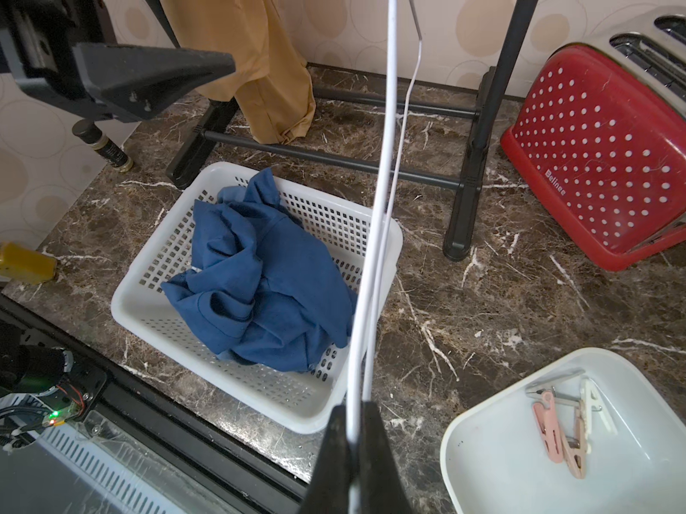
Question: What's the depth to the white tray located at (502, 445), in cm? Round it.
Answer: 35cm

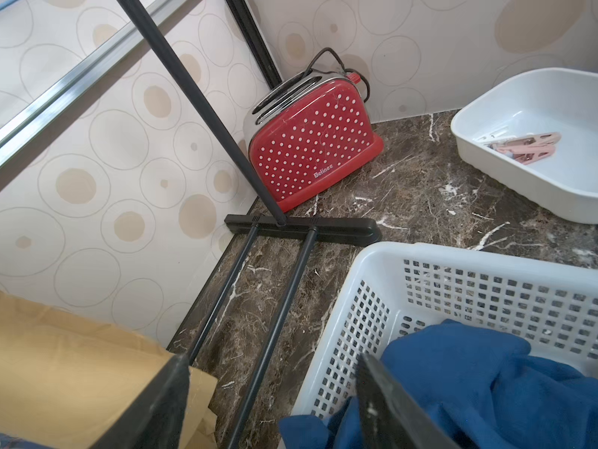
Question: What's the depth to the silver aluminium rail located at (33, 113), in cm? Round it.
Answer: 33cm

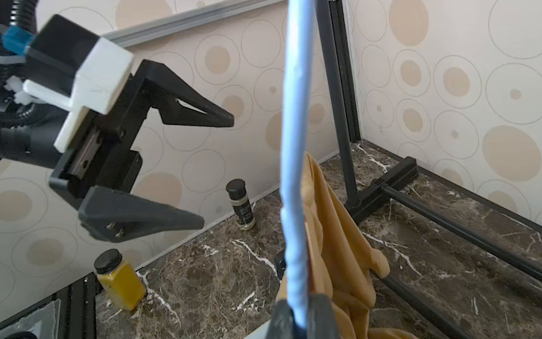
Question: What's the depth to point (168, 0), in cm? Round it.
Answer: 64cm

